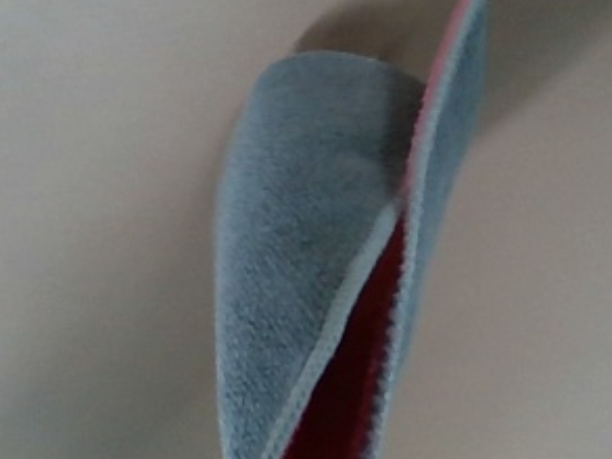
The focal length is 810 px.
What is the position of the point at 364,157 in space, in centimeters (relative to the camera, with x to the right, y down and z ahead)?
(1.7, -2.0, 22.9)

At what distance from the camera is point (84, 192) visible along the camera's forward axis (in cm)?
41.5

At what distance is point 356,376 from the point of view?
185mm

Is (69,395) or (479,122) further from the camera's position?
(69,395)

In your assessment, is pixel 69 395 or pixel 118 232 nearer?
pixel 118 232

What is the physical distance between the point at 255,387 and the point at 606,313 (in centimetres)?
32.0

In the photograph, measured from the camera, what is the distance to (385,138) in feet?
0.802

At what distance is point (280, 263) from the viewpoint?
0.640 feet

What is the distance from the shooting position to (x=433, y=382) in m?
0.470

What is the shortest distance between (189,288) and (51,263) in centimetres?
7.6

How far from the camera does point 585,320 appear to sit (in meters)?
0.440

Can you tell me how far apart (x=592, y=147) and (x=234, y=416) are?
0.277 metres

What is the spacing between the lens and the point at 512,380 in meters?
0.466

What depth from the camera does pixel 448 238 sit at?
417mm

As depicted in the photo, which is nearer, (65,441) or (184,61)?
(184,61)

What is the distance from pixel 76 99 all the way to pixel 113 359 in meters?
0.164

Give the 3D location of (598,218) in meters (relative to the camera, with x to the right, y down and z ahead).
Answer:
(0.147, -0.006, 0.405)

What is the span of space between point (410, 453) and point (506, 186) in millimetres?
195

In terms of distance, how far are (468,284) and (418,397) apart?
8.5 cm

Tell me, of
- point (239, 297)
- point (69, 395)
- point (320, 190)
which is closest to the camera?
point (239, 297)

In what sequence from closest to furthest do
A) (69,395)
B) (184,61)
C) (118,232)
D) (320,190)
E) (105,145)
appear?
1. (320,190)
2. (184,61)
3. (105,145)
4. (118,232)
5. (69,395)

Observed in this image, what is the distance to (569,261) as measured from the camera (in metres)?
0.421

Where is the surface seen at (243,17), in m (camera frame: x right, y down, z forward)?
(-0.028, -0.095, 0.362)
